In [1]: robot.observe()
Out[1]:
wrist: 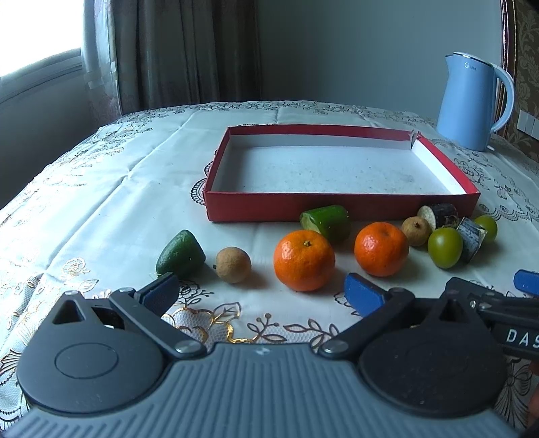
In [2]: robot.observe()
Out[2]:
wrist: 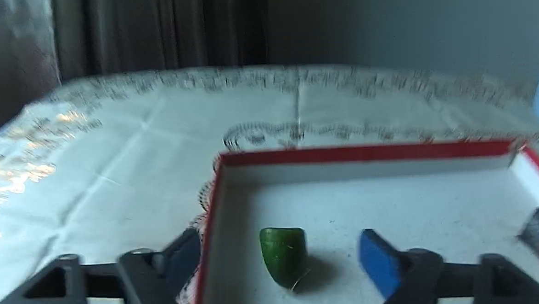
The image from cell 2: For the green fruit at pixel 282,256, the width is 27 millimeters.
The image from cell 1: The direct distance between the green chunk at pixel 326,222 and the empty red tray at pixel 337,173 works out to 134 millimeters.
